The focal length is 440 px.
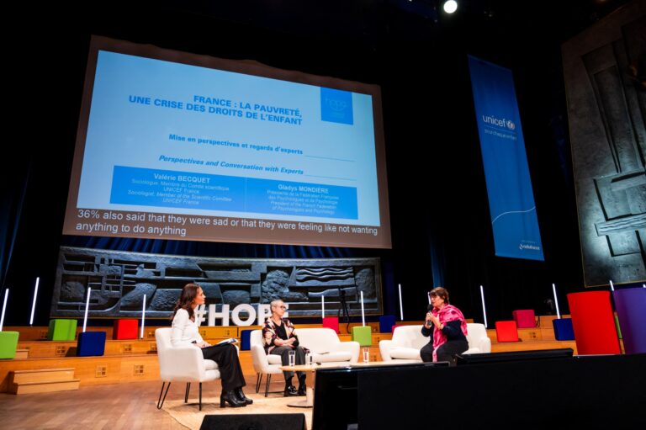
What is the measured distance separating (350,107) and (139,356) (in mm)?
4431

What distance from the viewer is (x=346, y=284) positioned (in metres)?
7.31

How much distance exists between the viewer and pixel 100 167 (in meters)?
5.13

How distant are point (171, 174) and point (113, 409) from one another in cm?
286

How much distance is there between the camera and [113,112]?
17.7 feet

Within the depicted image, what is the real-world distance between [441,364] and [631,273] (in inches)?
256

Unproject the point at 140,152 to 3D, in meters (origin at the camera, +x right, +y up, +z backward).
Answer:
(-2.22, 0.75, -5.32)

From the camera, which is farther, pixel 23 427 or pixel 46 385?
pixel 46 385

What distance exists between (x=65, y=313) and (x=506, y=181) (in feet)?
21.4

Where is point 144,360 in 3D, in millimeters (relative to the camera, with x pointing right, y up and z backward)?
(-2109, -1717, -5180)

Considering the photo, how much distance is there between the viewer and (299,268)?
7.23 meters

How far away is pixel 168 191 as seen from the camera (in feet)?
17.3

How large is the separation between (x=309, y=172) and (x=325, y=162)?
287 mm

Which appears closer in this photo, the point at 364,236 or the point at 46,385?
the point at 46,385

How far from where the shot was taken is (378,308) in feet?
24.0

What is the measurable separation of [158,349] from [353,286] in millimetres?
4220

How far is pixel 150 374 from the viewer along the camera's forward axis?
17.1ft

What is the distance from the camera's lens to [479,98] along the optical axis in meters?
6.99

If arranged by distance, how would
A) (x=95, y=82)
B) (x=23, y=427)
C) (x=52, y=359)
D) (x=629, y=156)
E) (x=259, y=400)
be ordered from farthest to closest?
(x=629, y=156)
(x=95, y=82)
(x=52, y=359)
(x=259, y=400)
(x=23, y=427)

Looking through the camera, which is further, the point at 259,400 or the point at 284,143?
the point at 284,143

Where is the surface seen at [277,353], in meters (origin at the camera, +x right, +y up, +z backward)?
(-0.44, -1.35, -4.26)

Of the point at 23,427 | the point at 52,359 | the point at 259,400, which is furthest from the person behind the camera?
the point at 52,359

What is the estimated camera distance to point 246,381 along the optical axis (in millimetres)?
5086
